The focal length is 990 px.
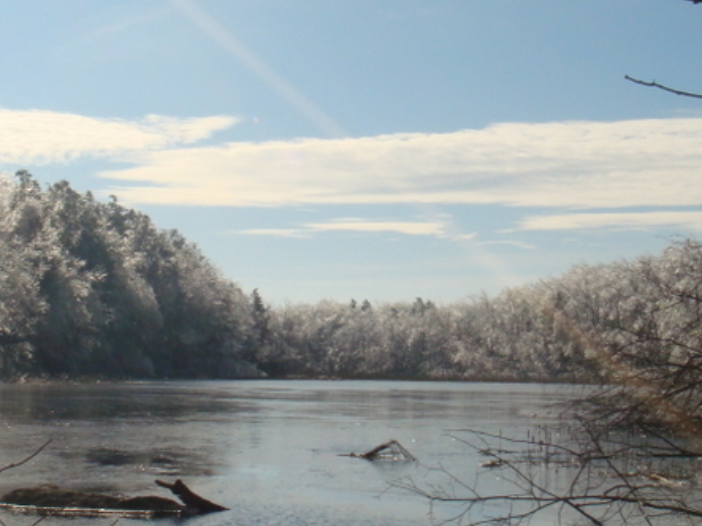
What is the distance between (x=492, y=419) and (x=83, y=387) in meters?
31.8

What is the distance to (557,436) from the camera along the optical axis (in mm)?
23213

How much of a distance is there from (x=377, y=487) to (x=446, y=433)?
11.1 m

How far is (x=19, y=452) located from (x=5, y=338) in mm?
49077

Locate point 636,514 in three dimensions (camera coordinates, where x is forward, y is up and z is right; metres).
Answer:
(14.37, -3.68, 4.18)

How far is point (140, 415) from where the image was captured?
34.5 m

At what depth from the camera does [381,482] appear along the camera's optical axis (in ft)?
60.6

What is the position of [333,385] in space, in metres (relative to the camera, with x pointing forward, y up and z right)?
(79.32, -9.90, -1.39)

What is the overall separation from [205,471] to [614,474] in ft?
46.3

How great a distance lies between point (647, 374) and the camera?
6.25m

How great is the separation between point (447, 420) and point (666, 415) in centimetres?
2903

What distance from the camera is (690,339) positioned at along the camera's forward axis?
6.28m

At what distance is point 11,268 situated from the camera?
221 feet

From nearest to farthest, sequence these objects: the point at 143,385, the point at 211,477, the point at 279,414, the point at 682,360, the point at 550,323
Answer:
the point at 682,360, the point at 550,323, the point at 211,477, the point at 279,414, the point at 143,385

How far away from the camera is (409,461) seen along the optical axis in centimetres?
2213

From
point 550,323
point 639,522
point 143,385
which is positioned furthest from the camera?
point 143,385

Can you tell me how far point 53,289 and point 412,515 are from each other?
61.0 m

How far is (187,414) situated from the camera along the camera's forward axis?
119ft

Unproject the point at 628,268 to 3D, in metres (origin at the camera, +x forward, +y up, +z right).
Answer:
(6.54, -0.04, 1.84)

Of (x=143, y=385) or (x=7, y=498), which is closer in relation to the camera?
(x=7, y=498)

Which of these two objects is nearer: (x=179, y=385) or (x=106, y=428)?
(x=106, y=428)

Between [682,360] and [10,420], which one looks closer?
[682,360]

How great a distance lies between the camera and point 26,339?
225 ft
